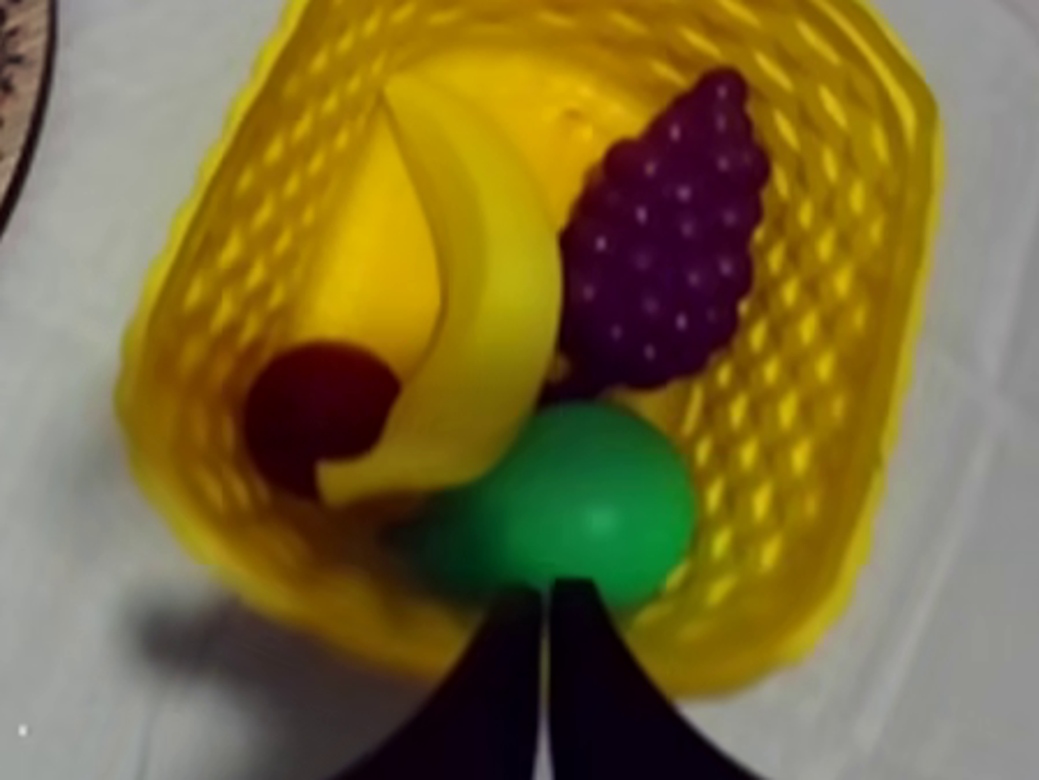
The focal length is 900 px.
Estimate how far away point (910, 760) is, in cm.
32.1
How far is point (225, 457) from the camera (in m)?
0.21
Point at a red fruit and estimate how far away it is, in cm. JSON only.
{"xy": [315, 413], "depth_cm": 23.6}
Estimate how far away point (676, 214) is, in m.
0.27
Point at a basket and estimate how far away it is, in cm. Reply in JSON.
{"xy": [868, 137], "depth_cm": 25.9}
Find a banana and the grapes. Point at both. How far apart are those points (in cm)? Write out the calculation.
Banana: pixel (470, 274), depth ~ 26.5 cm
Grapes: pixel (669, 225), depth ~ 26.7 cm
Difference in the image plane ~ 6.1 cm
Depth difference = 26.7 - 26.5 = 0.2 cm
Total distance = sqrt(difference in the image plane**2 + depth difference**2) = sqrt(6.1**2 + 0.2**2) = 6.1 cm
